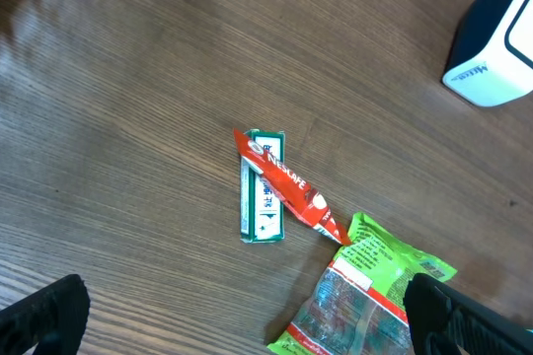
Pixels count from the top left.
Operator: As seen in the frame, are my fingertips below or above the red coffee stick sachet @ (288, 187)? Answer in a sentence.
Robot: The fingertips appear below the red coffee stick sachet @ (288, 187) in the frame.
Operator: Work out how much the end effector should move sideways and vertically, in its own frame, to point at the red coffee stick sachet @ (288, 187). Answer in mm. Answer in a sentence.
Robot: To center the red coffee stick sachet @ (288, 187) on the tool axis, the gripper moves 35 mm right and 57 mm down.
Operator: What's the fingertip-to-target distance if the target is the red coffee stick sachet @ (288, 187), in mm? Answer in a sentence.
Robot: From the fingertips, the distance to the red coffee stick sachet @ (288, 187) comes to 188 mm.
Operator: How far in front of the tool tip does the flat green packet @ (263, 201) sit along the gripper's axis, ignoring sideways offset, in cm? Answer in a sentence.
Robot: The gripper's remaining advance to be level with the flat green packet @ (263, 201) is 16.5 cm.
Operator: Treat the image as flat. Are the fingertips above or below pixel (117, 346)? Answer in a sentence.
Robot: In the image, the fingertips are above pixel (117, 346).
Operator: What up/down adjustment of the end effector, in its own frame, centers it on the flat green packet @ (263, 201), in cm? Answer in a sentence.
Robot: The up/down offset of the flat green packet @ (263, 201) from the tool axis, in gripper coordinates, is 6.5 cm down.
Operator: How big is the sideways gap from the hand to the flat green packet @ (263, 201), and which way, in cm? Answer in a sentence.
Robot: Relative to the jaws, the side-to-side position of the flat green packet @ (263, 201) is 1.2 cm right.
